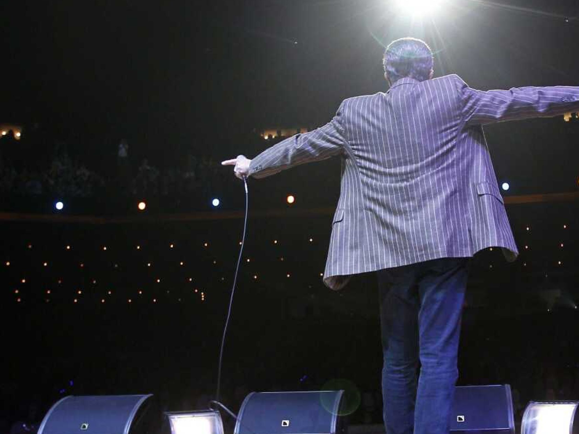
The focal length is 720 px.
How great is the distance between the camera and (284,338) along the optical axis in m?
8.38

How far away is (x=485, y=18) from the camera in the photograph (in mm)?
7282

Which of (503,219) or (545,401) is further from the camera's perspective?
(545,401)

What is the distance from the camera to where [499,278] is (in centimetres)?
836

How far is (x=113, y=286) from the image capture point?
8.61 m

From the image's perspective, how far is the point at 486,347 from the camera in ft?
25.4

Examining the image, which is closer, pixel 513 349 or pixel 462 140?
pixel 462 140

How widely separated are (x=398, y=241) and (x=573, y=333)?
6.28 metres

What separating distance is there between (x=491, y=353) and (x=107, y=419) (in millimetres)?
4792

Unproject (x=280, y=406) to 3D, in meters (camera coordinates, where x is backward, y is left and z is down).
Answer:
(-3.91, 0.05, 1.04)

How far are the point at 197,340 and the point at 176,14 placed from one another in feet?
12.1

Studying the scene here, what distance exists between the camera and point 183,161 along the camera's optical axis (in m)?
9.01

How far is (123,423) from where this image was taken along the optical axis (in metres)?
4.07

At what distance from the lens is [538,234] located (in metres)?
7.93

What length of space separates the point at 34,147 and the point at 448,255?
7.78 m

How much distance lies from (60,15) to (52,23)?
22cm

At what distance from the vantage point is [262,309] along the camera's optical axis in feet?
28.3

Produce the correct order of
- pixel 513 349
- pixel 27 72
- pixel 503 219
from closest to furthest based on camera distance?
pixel 503 219
pixel 513 349
pixel 27 72

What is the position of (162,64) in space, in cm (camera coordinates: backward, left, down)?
(-906, 155, -187)

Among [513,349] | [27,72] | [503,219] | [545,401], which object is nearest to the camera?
[503,219]

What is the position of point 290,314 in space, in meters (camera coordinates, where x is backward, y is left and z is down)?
(-8.64, -0.02, 1.18)

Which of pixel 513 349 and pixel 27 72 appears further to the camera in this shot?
pixel 27 72

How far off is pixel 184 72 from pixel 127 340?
3418mm
